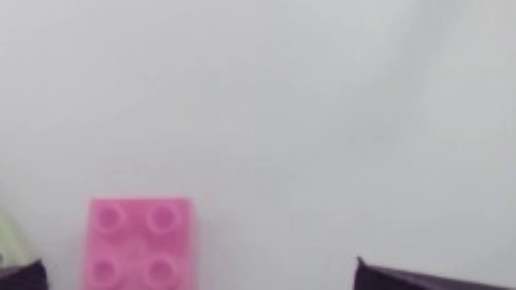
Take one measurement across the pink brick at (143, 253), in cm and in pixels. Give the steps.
Actual span: about 3.2 cm
Endpoints: (86, 251), (194, 255)
Span in pixels = sqrt((194 - 86)^2 + (255 - 251)^2) = 108 px
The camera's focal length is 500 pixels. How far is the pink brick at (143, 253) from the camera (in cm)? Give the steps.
Depth = focal length * actual span / span in pixels = 500 * 3.2 / 108 = 14.8 cm
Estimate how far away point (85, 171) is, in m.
0.17
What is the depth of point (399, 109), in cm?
17.2
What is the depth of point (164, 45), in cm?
19.5
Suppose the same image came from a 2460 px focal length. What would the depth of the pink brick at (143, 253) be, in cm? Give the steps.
Depth = focal length * actual span / span in pixels = 2460 * 3.2 / 108 = 72.9 cm
